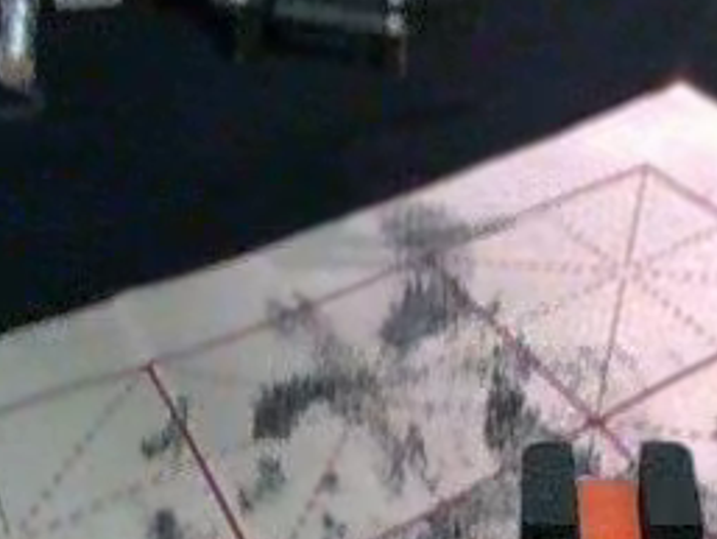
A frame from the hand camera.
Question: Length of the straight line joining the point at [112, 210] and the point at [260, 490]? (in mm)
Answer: 164

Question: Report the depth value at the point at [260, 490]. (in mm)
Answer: 315

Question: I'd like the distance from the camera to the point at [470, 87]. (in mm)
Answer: 488

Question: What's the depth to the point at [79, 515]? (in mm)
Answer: 318

